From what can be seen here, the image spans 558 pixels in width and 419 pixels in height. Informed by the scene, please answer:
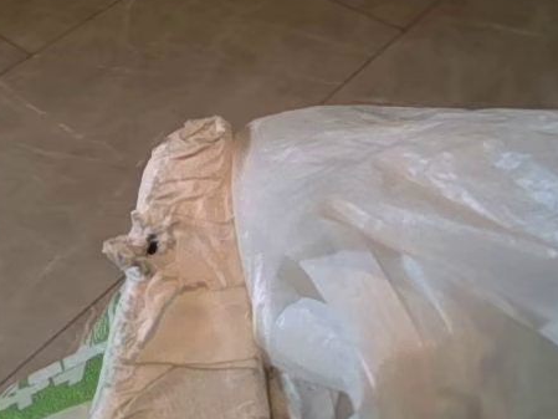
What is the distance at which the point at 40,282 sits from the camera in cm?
90.4

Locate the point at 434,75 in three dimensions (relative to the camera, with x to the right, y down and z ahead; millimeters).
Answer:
(221, -197, 1213)

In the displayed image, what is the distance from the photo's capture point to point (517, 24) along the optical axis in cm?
131.5

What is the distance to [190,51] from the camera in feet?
4.008

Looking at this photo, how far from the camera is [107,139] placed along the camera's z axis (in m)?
1.078

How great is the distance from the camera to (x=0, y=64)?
3.870 feet

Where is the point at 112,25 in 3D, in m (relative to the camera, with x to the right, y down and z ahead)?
(-0.270, -0.295, 1.259)

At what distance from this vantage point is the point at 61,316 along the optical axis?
87.7 cm

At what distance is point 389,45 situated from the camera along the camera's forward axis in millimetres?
1256

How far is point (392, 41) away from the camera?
1.267 meters

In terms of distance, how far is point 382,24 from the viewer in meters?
1.298

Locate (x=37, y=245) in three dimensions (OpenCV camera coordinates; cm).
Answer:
(-29.3, 4.4, 94.2)
